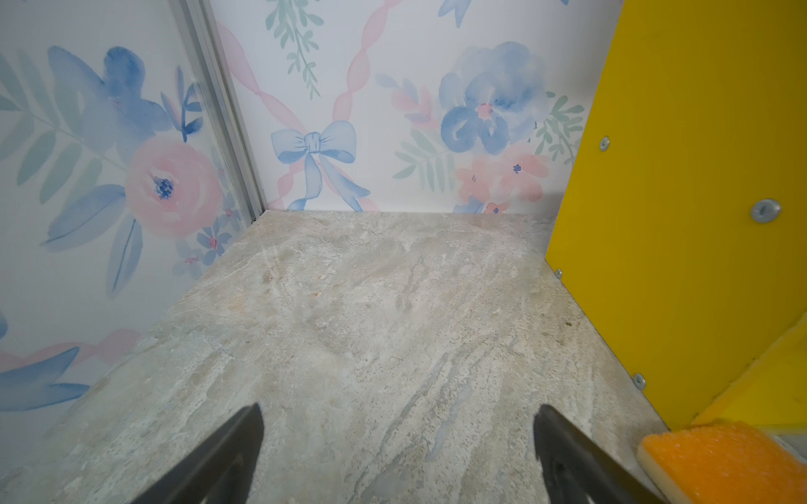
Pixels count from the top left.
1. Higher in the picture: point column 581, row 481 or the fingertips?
the fingertips
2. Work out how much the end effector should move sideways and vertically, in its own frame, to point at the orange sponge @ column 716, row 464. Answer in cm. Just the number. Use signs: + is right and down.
[+18.0, +7.9]
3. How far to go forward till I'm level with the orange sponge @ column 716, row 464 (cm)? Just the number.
2.9
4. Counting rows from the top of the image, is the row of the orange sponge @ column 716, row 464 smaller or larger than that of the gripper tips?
larger
